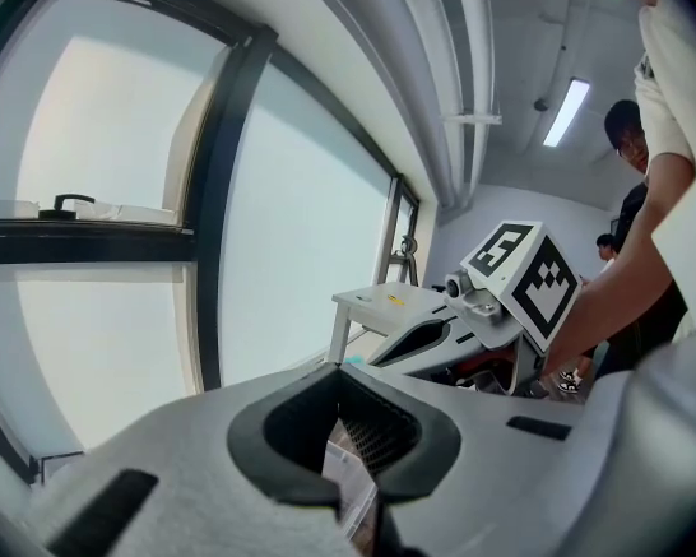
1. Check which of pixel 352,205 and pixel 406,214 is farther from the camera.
Between pixel 352,205 and pixel 406,214, the one lying at greater depth is pixel 406,214.
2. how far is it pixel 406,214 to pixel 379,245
Going straight from pixel 406,214 to pixel 379,245 covers 0.83 meters.
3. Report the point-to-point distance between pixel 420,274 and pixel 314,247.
Straight-line distance, pixel 420,274 to pixel 314,247: 1.94 meters.
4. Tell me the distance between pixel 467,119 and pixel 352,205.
The vector from pixel 467,119 to pixel 352,205 has a length of 1.03 meters.
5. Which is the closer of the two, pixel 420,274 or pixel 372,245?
Between pixel 420,274 and pixel 372,245, the one that comes first in depth is pixel 372,245.
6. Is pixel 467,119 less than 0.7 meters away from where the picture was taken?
no
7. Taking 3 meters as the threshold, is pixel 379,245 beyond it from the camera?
no
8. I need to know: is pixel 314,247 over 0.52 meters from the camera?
yes
